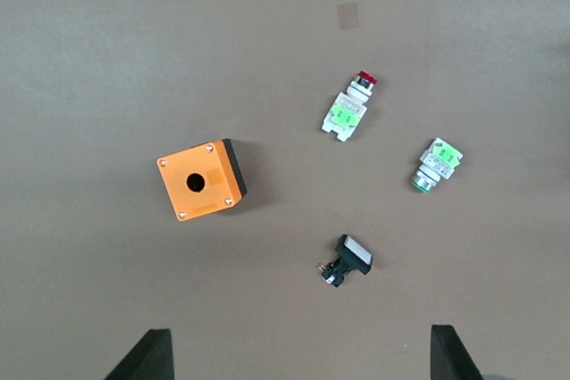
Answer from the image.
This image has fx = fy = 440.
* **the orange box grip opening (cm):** 8
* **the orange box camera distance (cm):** 49
